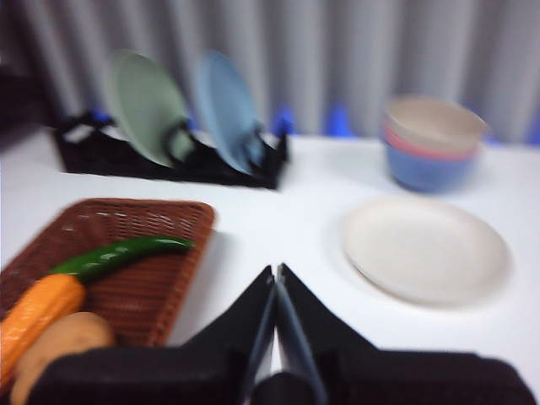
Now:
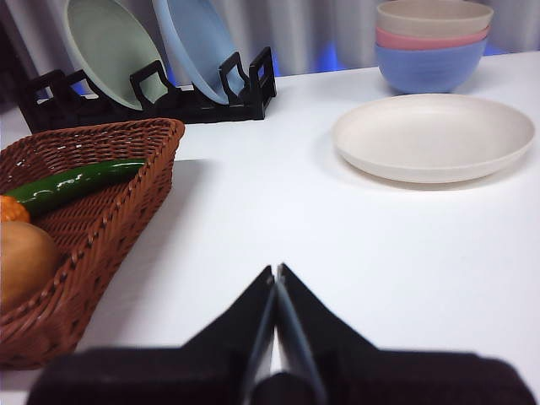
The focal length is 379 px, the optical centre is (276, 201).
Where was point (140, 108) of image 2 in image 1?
[168, 165]
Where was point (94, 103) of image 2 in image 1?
[122, 148]
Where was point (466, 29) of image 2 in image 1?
[463, 147]
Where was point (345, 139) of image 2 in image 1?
[351, 233]
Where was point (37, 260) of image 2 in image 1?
hidden
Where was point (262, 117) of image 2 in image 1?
[277, 187]
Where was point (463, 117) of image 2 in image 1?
[452, 224]
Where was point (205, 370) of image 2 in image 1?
on the gripper
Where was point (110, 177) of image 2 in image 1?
[148, 251]
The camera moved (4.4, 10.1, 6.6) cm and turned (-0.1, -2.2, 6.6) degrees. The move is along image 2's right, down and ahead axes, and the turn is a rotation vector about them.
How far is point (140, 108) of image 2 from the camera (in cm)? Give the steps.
Match in image 1: (168, 165)
Lens distortion: small
Corrected for the turn = (168, 165) rotated by (0.1, 2.2, -6.6) degrees = (180, 176)
Shift in y = 176 - 108 = 68 px
Pixels from centre = 176 - 201 = -25 px
Depth = (focal length × move down - pixels from centre × move ahead) / shift = (379 × 10.1 - (-25) × 6.6) / 68 = (3827.9 - (-165)) / 68 = 3992.9 / 68 = 58.7 cm
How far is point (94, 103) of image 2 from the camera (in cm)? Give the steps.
Match in image 1: (122, 148)
Lens distortion: small
Corrected for the turn = (122, 148) rotated by (0.1, 2.2, -6.6) degrees = (134, 165)
Shift in y = 165 - 103 = 62 px
Pixels from centre = 165 - 201 = -36 px
Depth = (focal length × move down - pixels from centre × move ahead) / shift = (379 × 10.1 - (-36) × 6.6) / 62 = (3827.9 - (-237.6)) / 62 = 4065.5 / 62 = 65.6 cm
